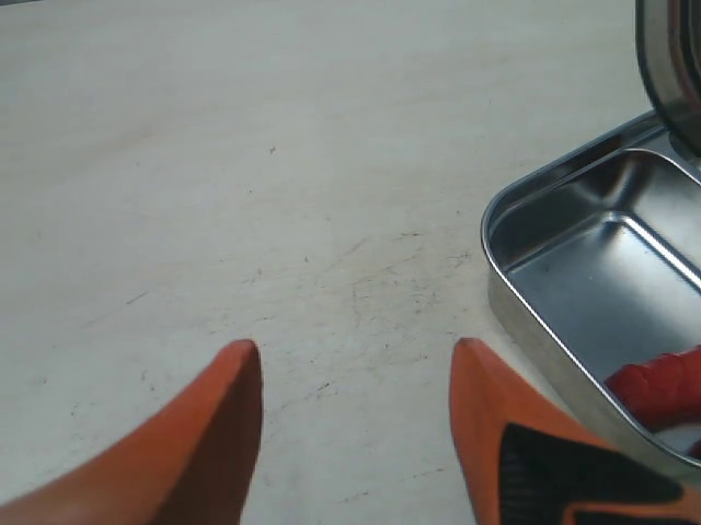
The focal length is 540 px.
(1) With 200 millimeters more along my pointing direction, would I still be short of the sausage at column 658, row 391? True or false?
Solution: false
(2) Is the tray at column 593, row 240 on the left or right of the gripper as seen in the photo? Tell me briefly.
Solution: Easy: right.
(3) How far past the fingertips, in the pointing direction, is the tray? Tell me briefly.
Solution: Roughly 197 millimeters.
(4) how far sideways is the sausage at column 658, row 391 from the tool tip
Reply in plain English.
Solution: 134 millimeters to the right to line up with the sausage at column 658, row 391.
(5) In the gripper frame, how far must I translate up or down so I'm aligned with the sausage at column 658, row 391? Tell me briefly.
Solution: Looks like 74 millimeters down.
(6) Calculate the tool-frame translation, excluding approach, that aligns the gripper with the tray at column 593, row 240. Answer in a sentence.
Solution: The in-plane displacement from the gripper axis to the tray at column 593, row 240 amounts to 142 millimeters to the right and 41 millimeters down.
